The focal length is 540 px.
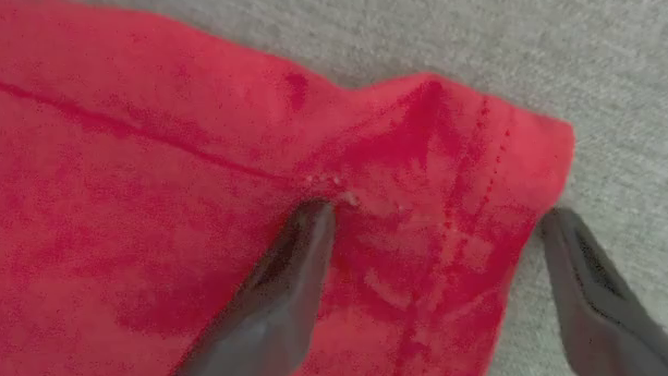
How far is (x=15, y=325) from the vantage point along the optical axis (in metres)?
0.096

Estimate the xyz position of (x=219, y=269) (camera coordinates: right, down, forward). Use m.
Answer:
(-0.019, 0.014, 0.096)

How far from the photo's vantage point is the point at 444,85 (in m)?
0.088

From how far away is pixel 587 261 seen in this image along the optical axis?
8.4cm

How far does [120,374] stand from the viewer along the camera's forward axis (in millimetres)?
99

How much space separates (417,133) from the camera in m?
0.090

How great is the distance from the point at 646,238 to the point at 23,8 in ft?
0.371

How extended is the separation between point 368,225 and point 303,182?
0.045 ft

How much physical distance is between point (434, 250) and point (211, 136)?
42 millimetres

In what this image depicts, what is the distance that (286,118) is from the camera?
0.089 meters

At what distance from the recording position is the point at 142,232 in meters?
0.094

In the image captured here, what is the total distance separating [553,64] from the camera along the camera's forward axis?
0.295 feet

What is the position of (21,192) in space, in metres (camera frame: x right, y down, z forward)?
(-0.048, 0.001, 0.091)

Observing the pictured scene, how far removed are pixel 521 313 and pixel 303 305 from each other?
0.044 metres

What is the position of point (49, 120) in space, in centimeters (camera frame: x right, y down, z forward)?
(-4.3, -1.0, 8.9)

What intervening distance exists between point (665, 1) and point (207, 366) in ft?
0.313

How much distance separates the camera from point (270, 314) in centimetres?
7.6
